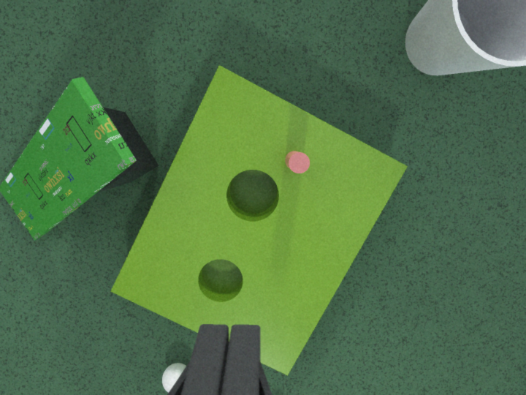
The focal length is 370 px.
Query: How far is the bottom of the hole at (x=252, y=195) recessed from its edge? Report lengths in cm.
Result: 3.4cm
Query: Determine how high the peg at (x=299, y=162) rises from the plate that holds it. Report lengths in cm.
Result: 3.9cm
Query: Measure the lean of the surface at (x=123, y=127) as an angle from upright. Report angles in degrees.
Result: 0 degrees
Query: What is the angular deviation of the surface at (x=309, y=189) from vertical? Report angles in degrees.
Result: 90 degrees
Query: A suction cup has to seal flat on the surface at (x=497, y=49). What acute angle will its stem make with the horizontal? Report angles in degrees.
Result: 7 degrees
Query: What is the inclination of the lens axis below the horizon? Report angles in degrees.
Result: 81 degrees
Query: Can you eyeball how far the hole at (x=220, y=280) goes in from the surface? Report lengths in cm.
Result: 2.0cm
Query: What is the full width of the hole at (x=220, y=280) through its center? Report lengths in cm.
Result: 3.7cm
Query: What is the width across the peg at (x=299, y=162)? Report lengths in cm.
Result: 1.5cm
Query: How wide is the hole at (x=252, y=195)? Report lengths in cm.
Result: 4.2cm
